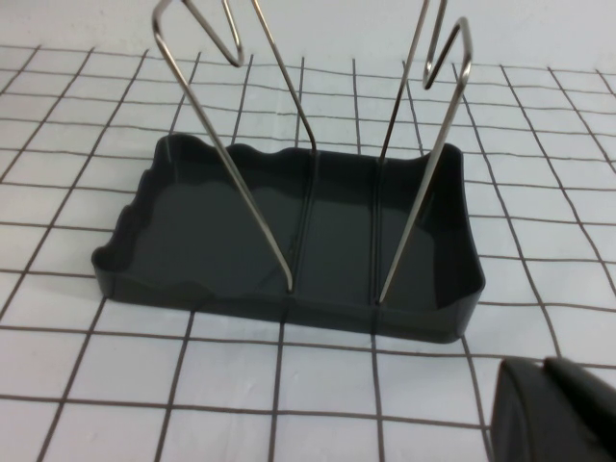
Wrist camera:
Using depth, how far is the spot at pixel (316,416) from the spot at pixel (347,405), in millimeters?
17 mm
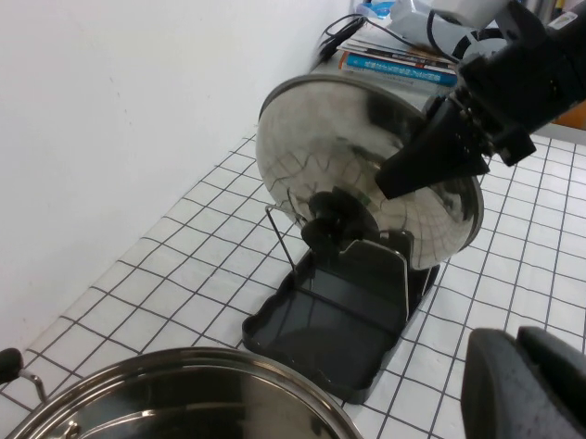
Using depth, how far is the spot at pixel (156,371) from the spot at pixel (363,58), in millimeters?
873 mm
